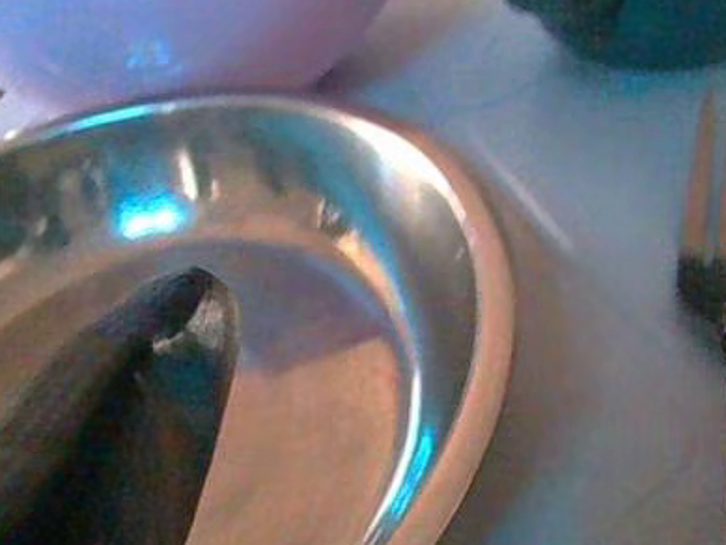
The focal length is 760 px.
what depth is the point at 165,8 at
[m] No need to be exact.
0.16
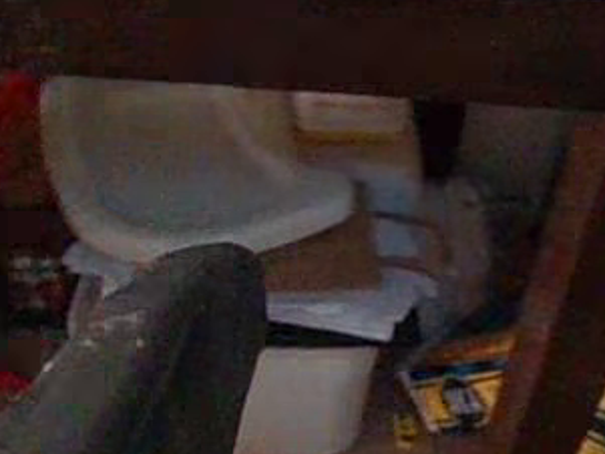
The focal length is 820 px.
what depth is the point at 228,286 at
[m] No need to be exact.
0.09
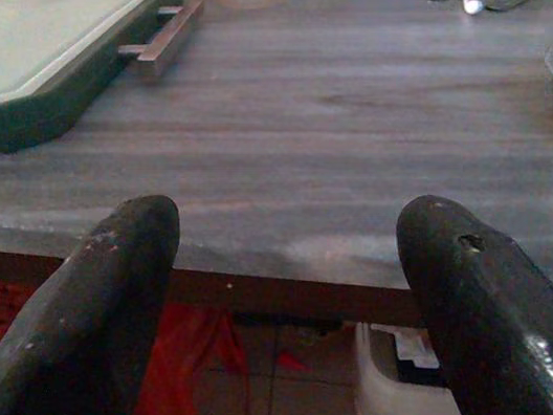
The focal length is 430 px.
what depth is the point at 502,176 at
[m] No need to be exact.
0.18
